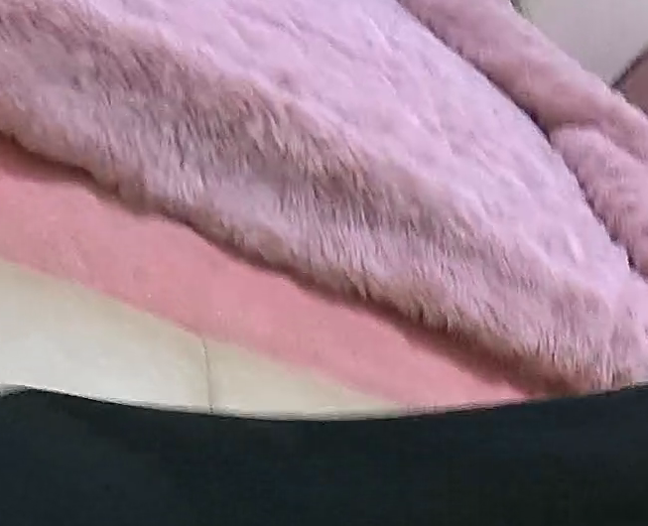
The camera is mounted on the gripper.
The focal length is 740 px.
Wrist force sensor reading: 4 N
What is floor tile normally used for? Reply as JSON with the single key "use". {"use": "covering floors with a hard, durable surface"}
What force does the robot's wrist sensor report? 4 N
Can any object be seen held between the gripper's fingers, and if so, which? No held object is visible.
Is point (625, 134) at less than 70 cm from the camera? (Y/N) N.
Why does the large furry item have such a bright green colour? It isn't green; it's pink.
